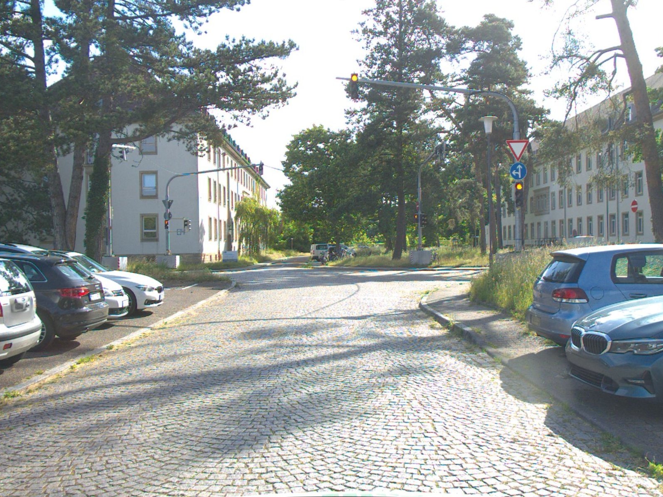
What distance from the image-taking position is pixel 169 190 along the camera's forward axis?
5664cm

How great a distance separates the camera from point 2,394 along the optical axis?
762cm

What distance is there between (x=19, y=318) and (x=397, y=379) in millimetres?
4729

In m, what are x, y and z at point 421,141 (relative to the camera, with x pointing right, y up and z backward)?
(6.24, 7.13, -46.55)

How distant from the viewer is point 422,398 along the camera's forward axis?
691 centimetres

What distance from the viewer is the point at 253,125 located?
91.3 ft

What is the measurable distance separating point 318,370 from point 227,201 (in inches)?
2587

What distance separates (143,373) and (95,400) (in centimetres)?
160

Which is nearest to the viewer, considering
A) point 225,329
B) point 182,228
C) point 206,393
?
point 206,393

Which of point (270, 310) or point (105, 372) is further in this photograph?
point (270, 310)

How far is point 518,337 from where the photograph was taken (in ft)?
35.6

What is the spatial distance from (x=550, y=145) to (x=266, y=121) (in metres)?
12.4

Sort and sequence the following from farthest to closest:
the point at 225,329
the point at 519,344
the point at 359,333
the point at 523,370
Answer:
the point at 225,329, the point at 359,333, the point at 519,344, the point at 523,370

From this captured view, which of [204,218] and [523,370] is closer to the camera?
[523,370]

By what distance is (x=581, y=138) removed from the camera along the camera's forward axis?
28526 mm

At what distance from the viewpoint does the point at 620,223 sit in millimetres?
66311

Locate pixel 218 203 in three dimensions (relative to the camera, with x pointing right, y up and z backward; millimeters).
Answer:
(-11221, 4264, -66287)

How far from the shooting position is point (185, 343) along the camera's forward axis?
11.3m

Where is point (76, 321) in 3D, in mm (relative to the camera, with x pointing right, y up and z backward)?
(-3974, -1080, -10484)

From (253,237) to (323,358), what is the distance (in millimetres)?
67991

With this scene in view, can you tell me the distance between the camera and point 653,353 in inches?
234

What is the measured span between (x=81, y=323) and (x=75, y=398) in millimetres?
3491

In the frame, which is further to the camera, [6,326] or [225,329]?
[225,329]
